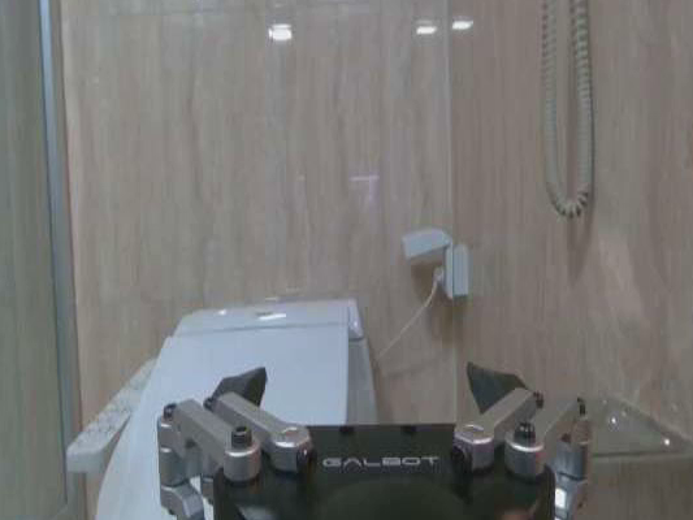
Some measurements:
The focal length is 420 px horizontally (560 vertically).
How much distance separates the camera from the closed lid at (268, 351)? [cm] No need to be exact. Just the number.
75
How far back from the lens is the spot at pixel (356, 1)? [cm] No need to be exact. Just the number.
106
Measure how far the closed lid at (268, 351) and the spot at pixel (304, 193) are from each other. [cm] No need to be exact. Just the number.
40
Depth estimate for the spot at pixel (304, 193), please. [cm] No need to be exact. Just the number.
106
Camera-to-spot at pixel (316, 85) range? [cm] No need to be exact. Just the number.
106
